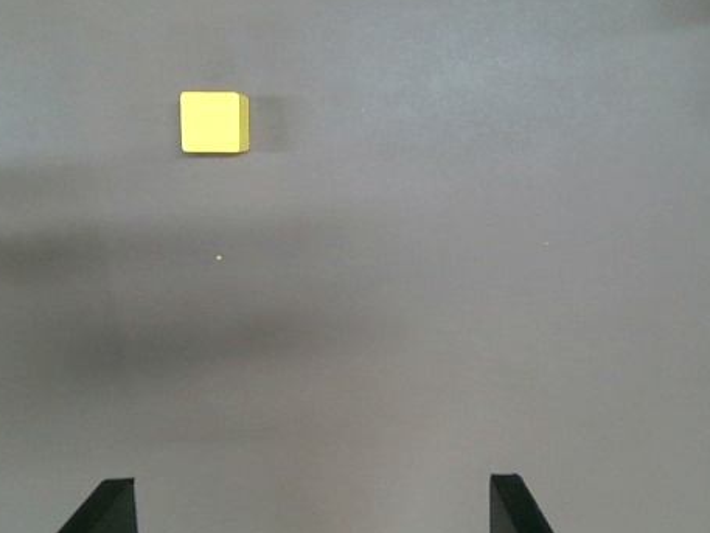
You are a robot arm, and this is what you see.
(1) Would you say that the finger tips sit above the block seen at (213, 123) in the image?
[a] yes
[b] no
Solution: [b] no
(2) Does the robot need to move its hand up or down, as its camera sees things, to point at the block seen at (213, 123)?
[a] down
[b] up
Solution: [b] up
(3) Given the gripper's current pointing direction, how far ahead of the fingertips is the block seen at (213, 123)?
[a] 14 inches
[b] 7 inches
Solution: [a] 14 inches
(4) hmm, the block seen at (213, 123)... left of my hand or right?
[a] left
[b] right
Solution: [a] left
